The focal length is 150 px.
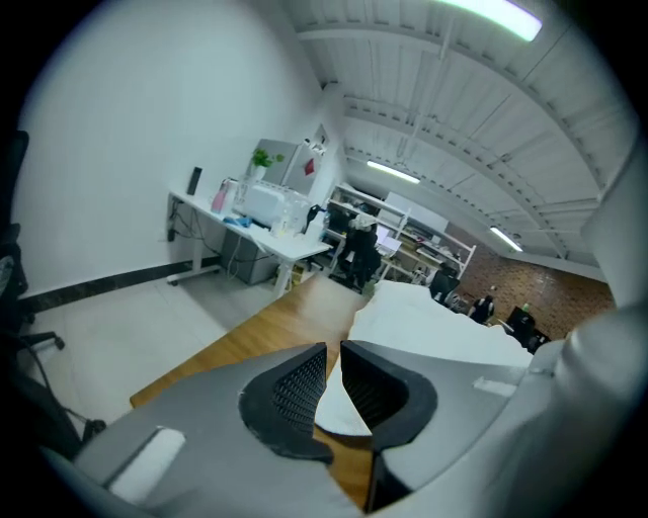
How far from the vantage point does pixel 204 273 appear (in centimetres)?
135.2

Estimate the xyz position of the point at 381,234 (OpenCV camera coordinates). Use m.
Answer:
(1.156, -0.614, 3.174)

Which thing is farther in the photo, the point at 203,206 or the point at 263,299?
the point at 263,299

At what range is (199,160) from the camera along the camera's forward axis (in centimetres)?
87.3

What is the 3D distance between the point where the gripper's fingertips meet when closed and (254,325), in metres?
0.21

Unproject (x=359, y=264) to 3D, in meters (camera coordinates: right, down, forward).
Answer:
(0.474, 0.030, 2.215)

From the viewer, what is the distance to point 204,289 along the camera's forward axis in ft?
3.89

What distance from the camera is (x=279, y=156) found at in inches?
34.72

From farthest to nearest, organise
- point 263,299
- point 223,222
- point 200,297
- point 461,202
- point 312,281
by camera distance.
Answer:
point 461,202 > point 263,299 > point 200,297 > point 223,222 > point 312,281

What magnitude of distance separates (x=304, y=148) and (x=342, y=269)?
1.67 meters

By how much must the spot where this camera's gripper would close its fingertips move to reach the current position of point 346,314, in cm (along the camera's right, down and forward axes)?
(4.7, 9.6, 31.8)

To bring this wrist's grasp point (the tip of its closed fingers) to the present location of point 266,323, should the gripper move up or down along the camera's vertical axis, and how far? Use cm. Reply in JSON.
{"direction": "down", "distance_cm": 6.5}

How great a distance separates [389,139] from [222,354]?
361.9cm

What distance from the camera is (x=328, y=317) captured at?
37.8 cm

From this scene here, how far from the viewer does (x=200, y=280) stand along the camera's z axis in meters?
1.26

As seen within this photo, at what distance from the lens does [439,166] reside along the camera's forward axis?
7.694 feet

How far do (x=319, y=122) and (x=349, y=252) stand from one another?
1.90m

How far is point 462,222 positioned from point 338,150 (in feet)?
12.32

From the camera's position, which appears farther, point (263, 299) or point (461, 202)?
point (461, 202)

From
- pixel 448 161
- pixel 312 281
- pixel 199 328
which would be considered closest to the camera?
pixel 312 281

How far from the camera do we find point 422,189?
3474mm

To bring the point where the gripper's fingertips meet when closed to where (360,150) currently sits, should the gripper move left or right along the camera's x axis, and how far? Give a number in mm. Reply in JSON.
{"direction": "right", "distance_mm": 824}

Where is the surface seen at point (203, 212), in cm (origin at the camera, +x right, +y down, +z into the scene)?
(-68.6, -27.4, 68.3)

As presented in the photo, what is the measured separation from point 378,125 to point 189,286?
3382 mm

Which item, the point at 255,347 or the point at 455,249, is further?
the point at 455,249

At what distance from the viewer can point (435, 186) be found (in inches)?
120.47

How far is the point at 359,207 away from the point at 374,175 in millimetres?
1102
